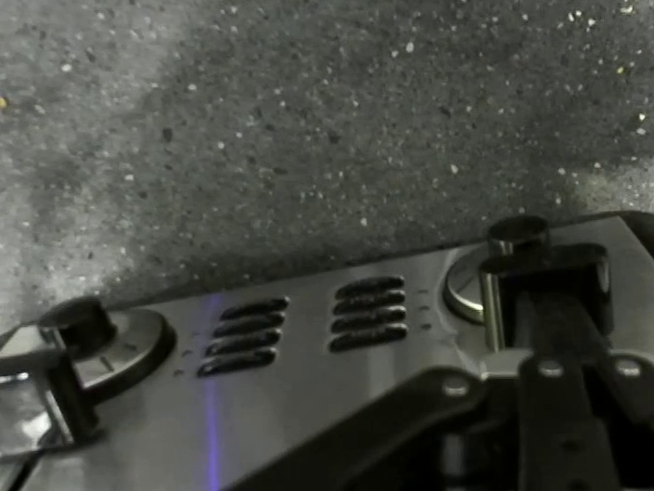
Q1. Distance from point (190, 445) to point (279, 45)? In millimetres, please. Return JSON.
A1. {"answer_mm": 128}

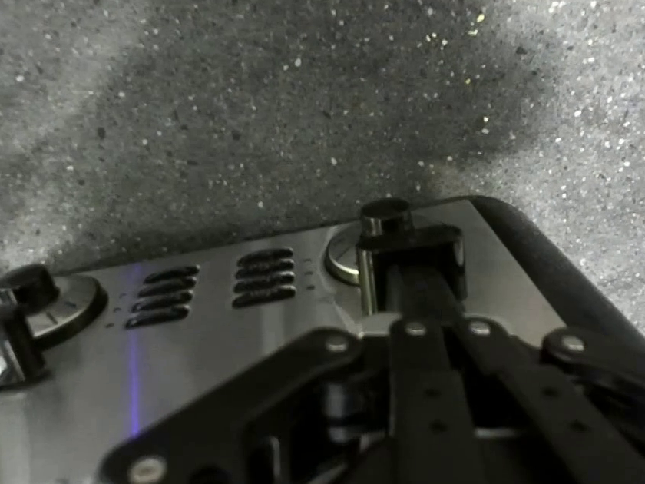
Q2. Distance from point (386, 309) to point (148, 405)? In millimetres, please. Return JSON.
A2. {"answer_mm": 72}

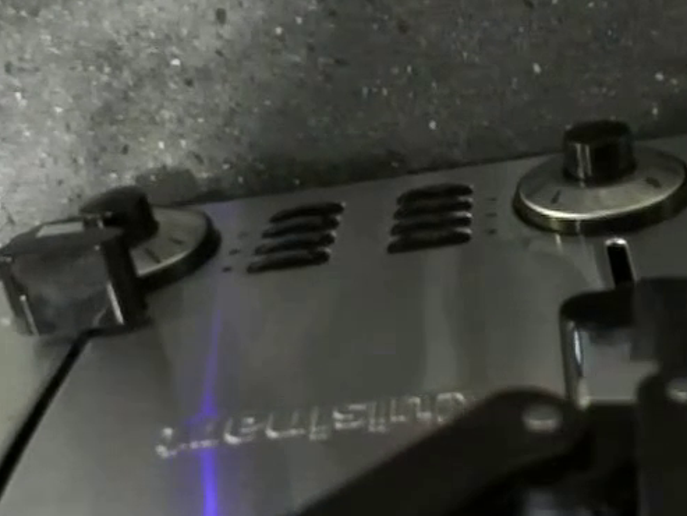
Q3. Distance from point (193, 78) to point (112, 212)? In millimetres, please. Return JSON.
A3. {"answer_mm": 59}

